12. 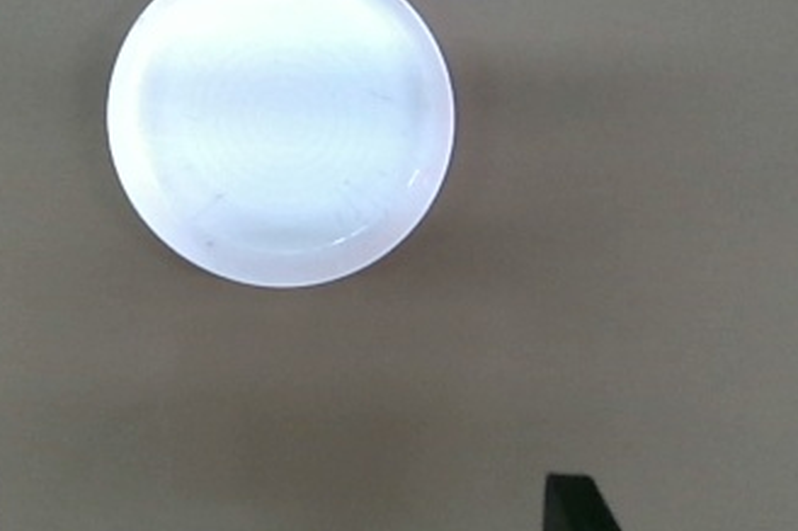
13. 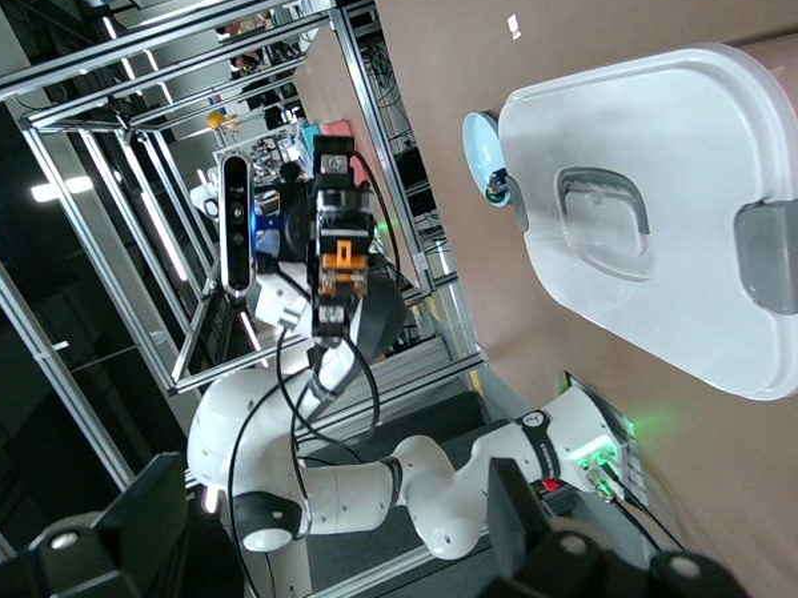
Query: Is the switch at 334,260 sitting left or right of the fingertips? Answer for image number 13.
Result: Left for the switch at 334,260.
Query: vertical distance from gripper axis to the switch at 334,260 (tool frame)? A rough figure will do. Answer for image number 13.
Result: A correction of 0.05 m up.
